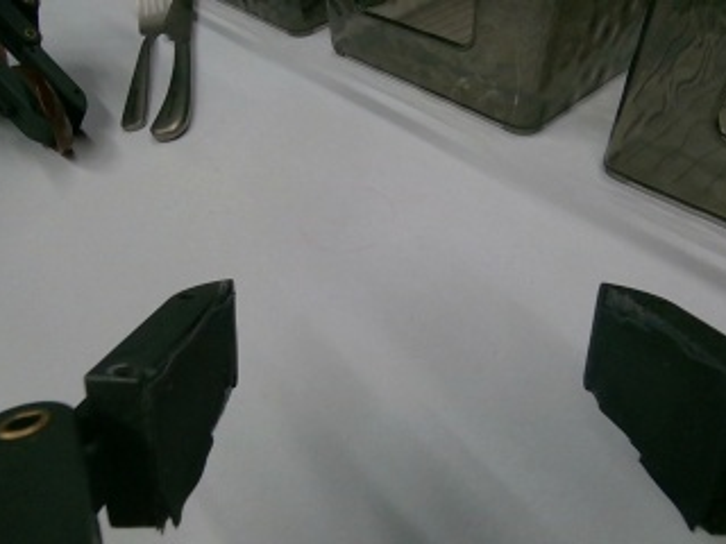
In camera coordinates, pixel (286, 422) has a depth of 14.4 cm.
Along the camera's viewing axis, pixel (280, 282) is 18.2 cm out.
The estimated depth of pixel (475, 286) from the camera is 17.0 cm.
